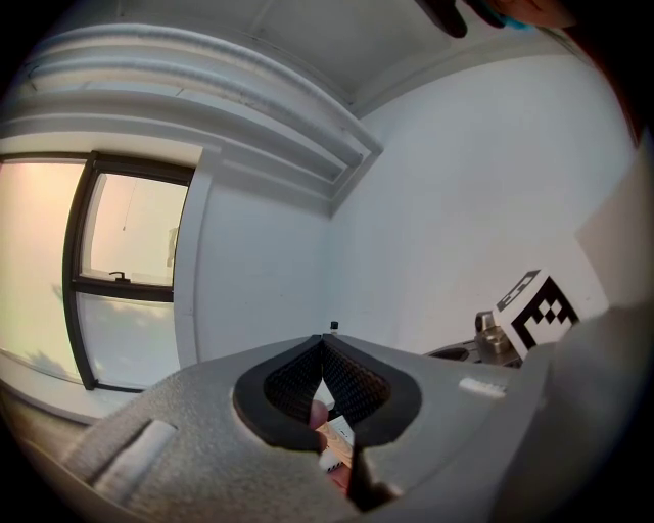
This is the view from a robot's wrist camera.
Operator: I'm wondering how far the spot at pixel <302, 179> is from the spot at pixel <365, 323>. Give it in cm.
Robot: 116.6
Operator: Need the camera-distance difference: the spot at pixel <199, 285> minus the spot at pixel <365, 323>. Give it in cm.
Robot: -23.1
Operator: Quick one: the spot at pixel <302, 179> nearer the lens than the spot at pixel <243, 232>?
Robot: no
